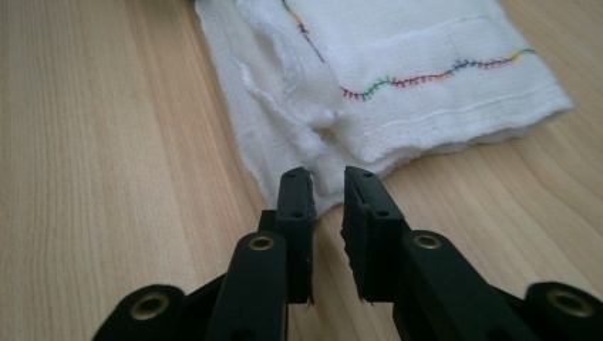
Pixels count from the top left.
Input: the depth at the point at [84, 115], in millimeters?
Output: 143 millimeters
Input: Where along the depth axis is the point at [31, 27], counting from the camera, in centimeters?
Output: 16.8 centimeters
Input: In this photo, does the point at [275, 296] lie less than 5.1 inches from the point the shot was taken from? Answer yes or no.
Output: yes
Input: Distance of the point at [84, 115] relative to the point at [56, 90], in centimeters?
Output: 2.4 centimeters
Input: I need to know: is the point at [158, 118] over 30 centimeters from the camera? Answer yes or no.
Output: no
